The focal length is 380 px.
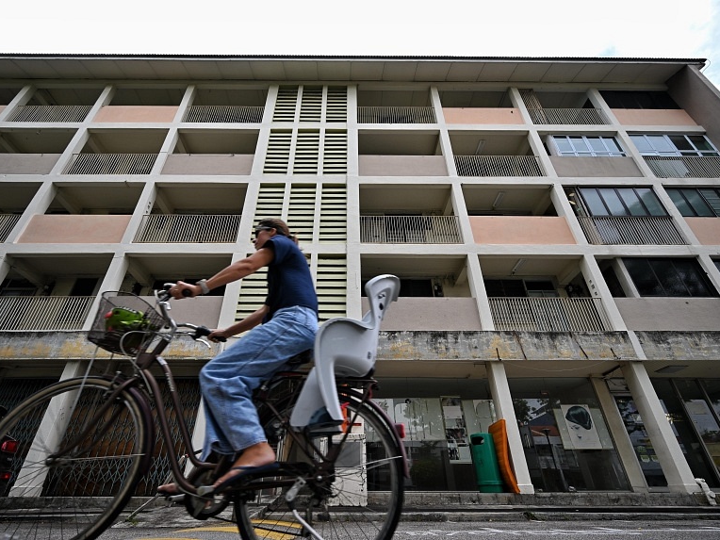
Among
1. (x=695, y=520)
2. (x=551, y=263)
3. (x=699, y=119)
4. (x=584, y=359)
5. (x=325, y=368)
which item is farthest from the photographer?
(x=699, y=119)

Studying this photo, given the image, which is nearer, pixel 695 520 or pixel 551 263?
pixel 695 520

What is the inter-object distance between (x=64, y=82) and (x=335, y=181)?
12.9 m

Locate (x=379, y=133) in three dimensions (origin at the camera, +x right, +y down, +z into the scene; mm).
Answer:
(738, -5286, 14546)

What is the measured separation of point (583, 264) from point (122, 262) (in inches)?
536

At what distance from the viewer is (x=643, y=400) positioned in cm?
956

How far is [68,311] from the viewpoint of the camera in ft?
34.0

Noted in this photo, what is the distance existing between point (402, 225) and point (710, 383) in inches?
399

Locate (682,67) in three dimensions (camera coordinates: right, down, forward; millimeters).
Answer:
(13190, -8292, 15708)

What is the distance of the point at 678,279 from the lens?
37.2ft

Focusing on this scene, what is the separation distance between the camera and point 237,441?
1.86 m

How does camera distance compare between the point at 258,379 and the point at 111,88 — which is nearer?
the point at 258,379

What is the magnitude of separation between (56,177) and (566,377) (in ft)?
56.8

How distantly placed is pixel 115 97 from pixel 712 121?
24047mm

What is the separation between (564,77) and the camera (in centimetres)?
1606

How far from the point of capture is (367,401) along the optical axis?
2.05 metres

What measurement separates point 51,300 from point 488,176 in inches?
570

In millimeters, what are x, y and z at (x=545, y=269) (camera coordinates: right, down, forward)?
(6114, -34, 12583)

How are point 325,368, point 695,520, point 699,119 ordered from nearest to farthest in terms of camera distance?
point 325,368 → point 695,520 → point 699,119

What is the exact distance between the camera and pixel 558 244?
11.7 m

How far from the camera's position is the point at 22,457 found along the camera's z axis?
253 cm

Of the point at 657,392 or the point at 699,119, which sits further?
the point at 699,119

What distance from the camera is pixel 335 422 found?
1944 mm
